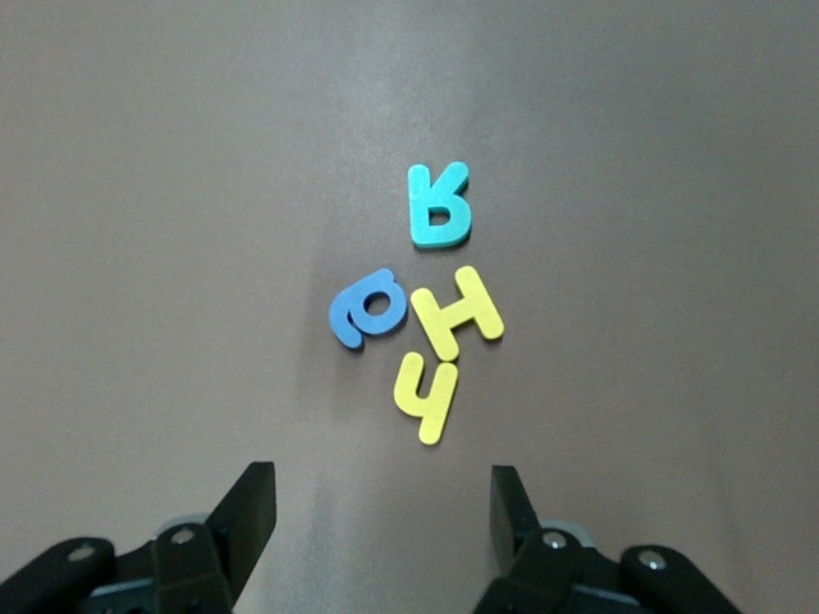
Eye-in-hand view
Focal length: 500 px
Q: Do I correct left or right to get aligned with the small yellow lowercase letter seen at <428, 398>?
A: right
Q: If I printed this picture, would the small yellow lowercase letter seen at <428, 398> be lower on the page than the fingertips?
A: no
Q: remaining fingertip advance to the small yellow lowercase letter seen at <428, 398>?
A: about 3.8 centimeters
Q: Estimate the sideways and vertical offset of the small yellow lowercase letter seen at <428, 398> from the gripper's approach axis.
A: right 1.6 centimeters; up 2.4 centimeters
